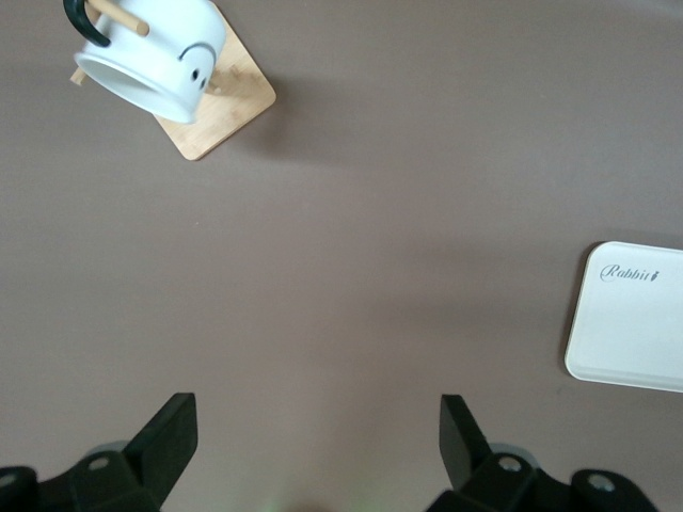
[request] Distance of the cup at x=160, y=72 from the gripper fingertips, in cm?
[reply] The cup at x=160, y=72 sits 28.1 cm from the gripper's fingertips.
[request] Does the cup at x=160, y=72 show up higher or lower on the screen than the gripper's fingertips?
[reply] The cup at x=160, y=72 is higher in the picture.
